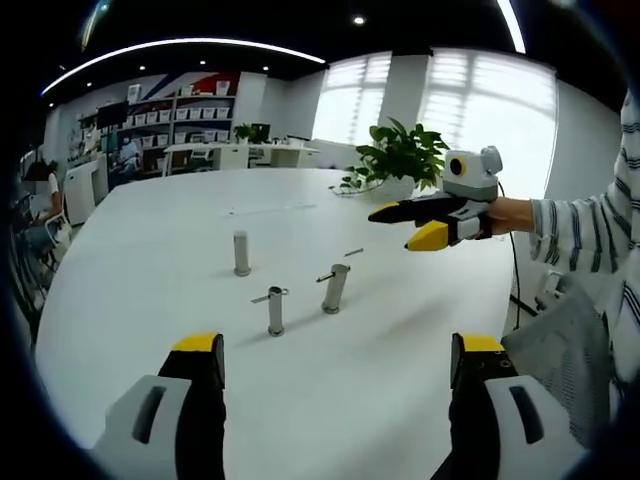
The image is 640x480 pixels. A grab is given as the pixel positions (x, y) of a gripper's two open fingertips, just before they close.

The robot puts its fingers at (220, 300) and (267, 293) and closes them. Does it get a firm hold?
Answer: No

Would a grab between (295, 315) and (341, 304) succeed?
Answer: No

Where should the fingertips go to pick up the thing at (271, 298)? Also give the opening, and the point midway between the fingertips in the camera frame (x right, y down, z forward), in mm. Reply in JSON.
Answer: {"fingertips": [[260, 308], [290, 314]], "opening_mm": 32, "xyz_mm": [-61, 70, 207]}

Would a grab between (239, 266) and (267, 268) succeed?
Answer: No

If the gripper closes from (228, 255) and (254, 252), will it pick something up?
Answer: Yes

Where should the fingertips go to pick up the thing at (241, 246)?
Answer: [[230, 257], [250, 247]]

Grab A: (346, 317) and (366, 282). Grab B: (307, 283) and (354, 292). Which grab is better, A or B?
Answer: B

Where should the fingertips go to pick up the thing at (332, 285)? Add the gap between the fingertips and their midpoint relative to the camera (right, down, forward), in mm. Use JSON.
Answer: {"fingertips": [[305, 285], [356, 288]], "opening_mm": 65, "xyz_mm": [-2, 53, 258]}

